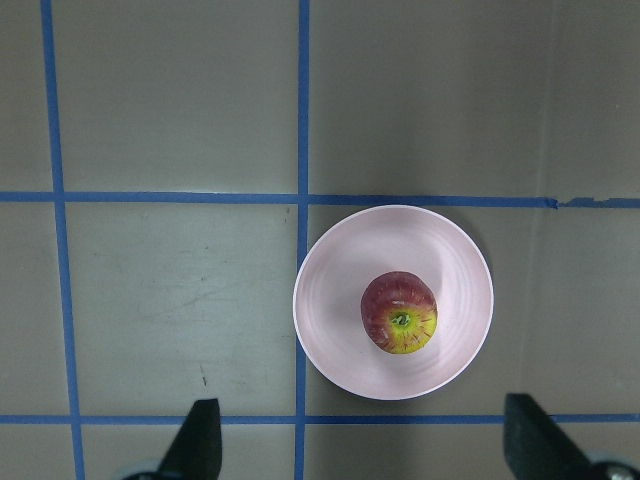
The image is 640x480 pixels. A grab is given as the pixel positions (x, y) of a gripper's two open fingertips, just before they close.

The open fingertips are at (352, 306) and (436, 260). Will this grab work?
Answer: No

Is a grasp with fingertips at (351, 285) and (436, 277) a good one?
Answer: No

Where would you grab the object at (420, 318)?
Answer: [[356, 332], [438, 286]]

